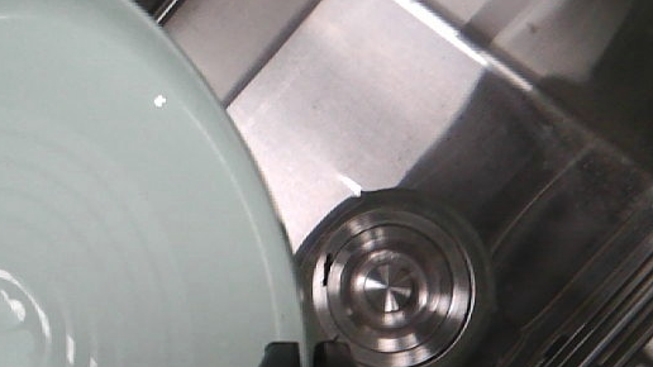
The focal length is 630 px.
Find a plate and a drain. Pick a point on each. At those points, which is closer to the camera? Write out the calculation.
Plate: pixel (100, 286), depth: about 14.1 cm
Drain: pixel (395, 276), depth: about 42.5 cm
Compare the depths: 14.1 < 42.5
Closer: plate
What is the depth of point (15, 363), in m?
0.15
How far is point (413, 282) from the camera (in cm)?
42.2
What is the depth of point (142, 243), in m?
0.14
